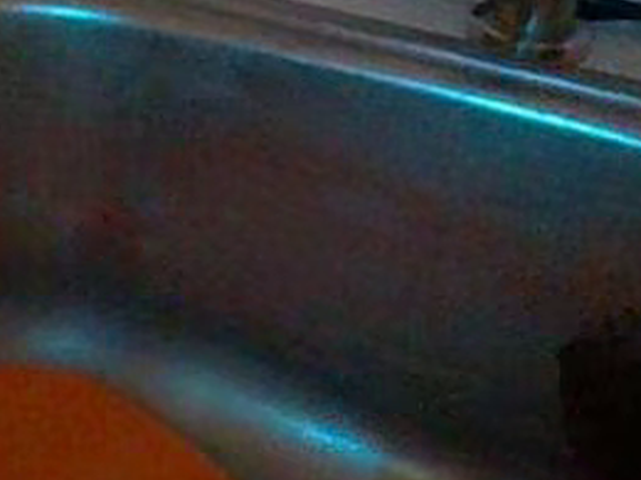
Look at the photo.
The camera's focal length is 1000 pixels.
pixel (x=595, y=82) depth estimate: 36 cm
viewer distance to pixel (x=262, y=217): 39 cm
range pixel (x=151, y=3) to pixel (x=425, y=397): 19 cm
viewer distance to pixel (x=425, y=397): 41 cm
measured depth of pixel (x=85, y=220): 41 cm
